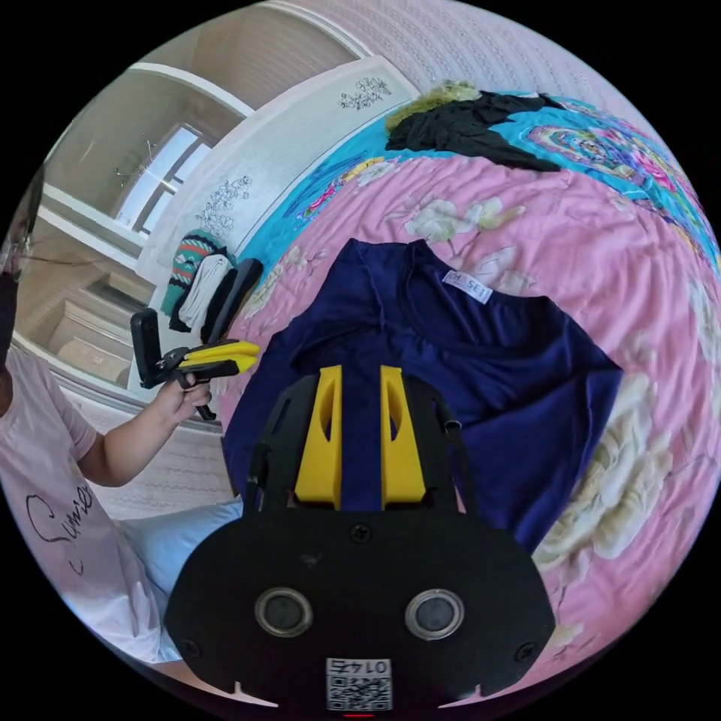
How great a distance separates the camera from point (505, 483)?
129 mm

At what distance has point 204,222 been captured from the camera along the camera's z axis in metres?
0.662

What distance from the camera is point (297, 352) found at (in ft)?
0.991

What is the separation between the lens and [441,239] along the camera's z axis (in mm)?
231

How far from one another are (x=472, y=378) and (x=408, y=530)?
158 mm

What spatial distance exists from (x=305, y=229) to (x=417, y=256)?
442 mm

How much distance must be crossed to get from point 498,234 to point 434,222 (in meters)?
0.095

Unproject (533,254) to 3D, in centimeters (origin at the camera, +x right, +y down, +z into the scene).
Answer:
(17.9, -11.7, 15.4)

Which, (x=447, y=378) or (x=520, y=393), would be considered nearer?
(x=520, y=393)

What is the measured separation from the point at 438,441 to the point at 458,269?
21.4 cm

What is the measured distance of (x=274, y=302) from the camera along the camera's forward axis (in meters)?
0.452

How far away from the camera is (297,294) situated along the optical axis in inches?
15.52

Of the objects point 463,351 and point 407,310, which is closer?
point 463,351

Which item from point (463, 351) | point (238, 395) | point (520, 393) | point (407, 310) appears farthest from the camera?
point (238, 395)

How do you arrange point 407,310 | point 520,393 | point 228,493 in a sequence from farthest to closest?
point 228,493, point 407,310, point 520,393

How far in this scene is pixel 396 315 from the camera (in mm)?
237

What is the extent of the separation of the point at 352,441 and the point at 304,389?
142 millimetres

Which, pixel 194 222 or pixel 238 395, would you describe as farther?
pixel 194 222

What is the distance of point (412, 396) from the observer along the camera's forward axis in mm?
94

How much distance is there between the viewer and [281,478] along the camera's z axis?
0.062 meters

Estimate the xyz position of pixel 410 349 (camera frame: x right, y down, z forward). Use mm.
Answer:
(53, -20, 215)

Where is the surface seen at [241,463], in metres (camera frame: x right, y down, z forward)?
(-0.218, 0.175, 0.329)

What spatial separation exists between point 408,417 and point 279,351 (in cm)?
30.6
